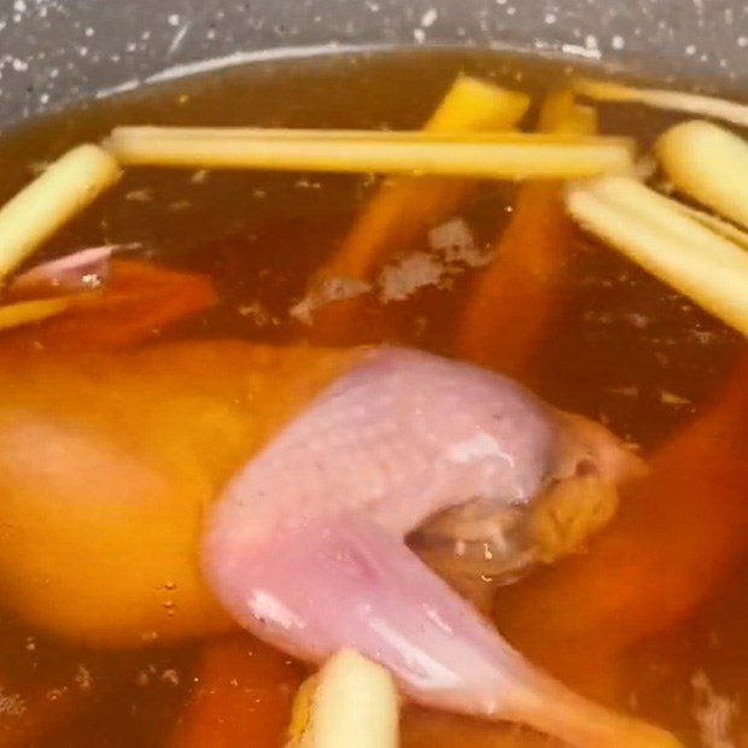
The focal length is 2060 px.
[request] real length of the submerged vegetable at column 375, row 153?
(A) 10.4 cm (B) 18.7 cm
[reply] A
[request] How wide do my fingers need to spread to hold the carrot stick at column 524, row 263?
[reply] 1.3 cm
